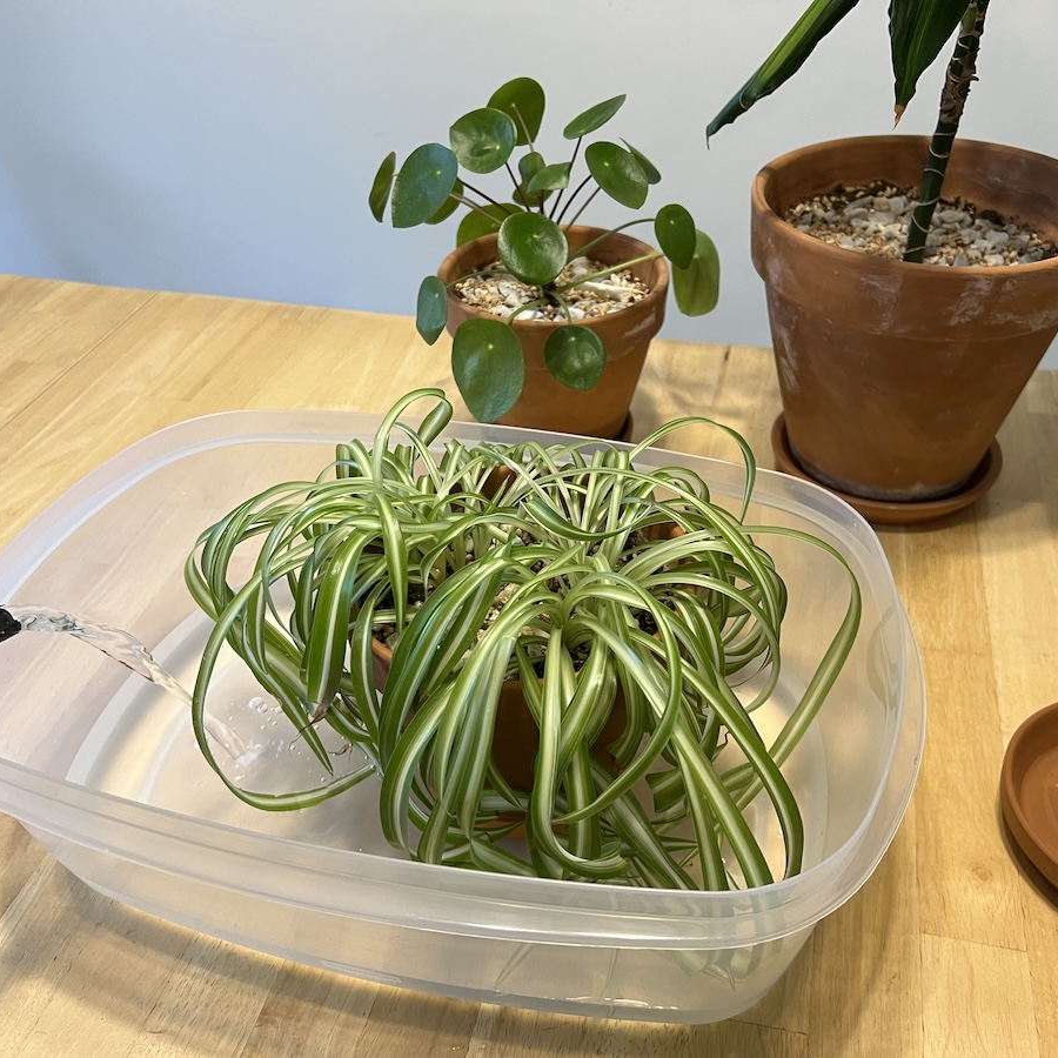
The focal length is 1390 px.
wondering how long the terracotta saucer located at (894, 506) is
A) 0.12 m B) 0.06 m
A) 0.12 m
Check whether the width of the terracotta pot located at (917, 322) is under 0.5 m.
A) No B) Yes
B) Yes
